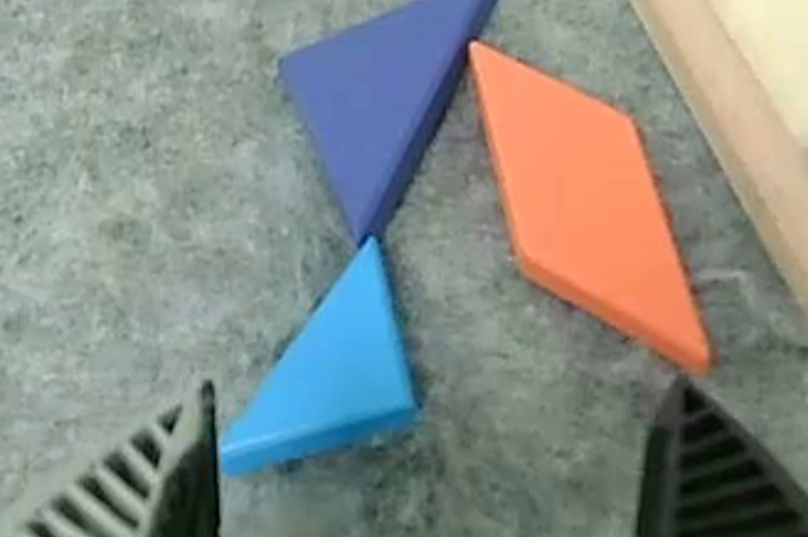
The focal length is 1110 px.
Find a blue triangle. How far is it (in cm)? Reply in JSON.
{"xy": [328, 368], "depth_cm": 18.1}
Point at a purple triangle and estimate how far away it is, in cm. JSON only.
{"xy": [390, 84], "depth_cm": 21.1}
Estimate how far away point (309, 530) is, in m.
0.178
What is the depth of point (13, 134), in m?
0.229
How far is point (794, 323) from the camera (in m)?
0.181
